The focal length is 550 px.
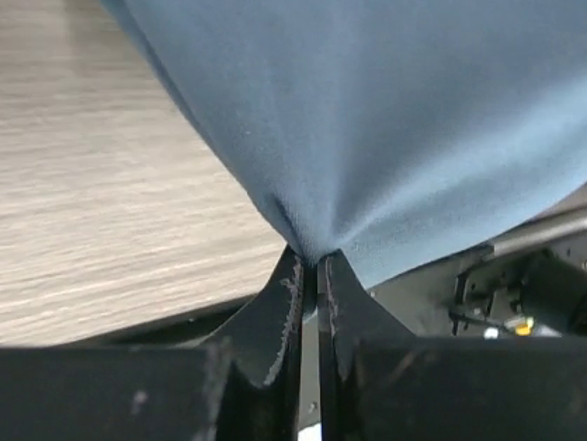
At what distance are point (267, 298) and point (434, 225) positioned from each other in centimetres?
8.8

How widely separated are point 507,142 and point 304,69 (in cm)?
7.9

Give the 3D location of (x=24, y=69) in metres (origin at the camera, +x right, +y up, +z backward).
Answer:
(-0.113, 0.064, -0.234)

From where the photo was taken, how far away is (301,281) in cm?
12.2

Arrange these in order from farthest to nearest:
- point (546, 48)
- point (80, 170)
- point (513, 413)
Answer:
point (80, 170) > point (546, 48) > point (513, 413)

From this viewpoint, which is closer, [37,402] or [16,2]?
[37,402]

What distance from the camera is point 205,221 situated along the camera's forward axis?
308 millimetres

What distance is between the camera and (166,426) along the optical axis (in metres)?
0.032

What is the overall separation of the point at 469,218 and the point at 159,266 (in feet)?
0.584

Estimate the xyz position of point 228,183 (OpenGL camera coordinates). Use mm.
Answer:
(-36, 21, -306)

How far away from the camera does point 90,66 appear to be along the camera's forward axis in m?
0.247

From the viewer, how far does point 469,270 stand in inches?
17.92

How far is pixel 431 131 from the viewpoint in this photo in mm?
184

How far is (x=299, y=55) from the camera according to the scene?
20.9 cm

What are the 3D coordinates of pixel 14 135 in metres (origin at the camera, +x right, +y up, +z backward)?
(-0.120, 0.037, -0.242)

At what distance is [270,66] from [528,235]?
36.9 cm

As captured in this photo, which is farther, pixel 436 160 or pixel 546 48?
pixel 546 48

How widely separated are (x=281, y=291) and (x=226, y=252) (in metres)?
0.215

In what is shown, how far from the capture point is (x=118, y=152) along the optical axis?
0.881 ft

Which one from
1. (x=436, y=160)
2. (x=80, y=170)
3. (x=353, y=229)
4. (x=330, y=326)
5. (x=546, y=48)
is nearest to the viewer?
(x=330, y=326)

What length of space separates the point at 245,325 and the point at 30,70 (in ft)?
0.634

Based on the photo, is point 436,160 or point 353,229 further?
point 436,160

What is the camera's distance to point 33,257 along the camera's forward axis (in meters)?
0.266
